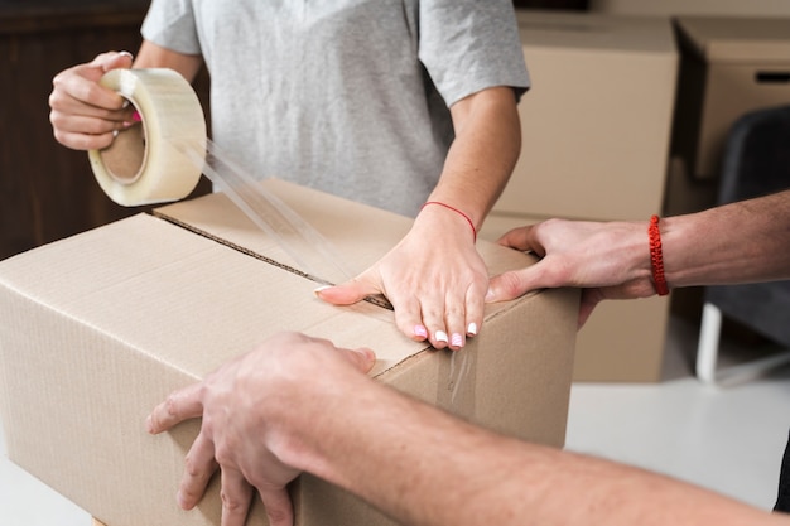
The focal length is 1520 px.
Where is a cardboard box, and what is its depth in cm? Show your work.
Pixel: (593, 116)
Endpoints: (578, 217), (606, 15)
Apparent size = √((606 - 578)² + (217 - 15)²) = 204 px
Physical size ≈ 29.3 cm
Distance from the camera = focal length × physical size / apparent size = 1520 × 29.3 / 204 = 218.3 cm
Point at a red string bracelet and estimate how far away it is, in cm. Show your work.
Pixel: (656, 257)
Endpoints: (653, 216), (661, 295)
Apparent size = √((661 - 653)² + (295 - 216)²) = 79 px
Physical size ≈ 6.7 cm
Distance from the camera = focal length × physical size / apparent size = 1520 × 6.7 / 79 = 128.9 cm
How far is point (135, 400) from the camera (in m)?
1.095
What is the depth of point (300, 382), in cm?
101.4
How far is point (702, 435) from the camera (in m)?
2.179
